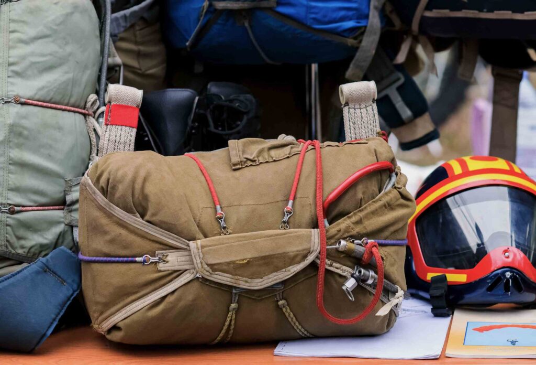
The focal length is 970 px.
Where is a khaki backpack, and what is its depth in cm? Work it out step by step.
Location: (247, 238)
Edge pixels: (84, 265), (411, 214)
Apparent size = √((411 - 84)² + (265 - 214)²) = 331 px
Real size ≈ 40.0 cm
Depth = focal length · real size / apparent size = 970 · 40.0 / 331 = 117.2 cm
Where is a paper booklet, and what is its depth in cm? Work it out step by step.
Location: (387, 345)
Edge pixels: (275, 353), (447, 329)
Apparent size = √((447 - 275)² + (353 - 329)²) = 174 px
Real size ≈ 21.6 cm
Depth = focal length · real size / apparent size = 970 · 21.6 / 174 = 120.4 cm
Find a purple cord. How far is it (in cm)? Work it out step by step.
Location: (106, 259)
Edge pixels: (78, 257), (137, 261)
Apparent size = √((137 - 78)² + (261 - 257)²) = 59 px
Real size ≈ 7.1 cm
Depth = focal length · real size / apparent size = 970 · 7.1 / 59 = 116.7 cm
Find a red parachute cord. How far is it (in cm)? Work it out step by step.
Location: (322, 253)
Edge pixels: (313, 142), (358, 321)
Apparent size = √((358 - 313)² + (321 - 142)²) = 185 px
Real size ≈ 22.0 cm
Depth = focal length · real size / apparent size = 970 · 22.0 / 185 = 115.4 cm
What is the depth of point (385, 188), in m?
1.210
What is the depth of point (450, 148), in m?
1.878
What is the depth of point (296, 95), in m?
1.762
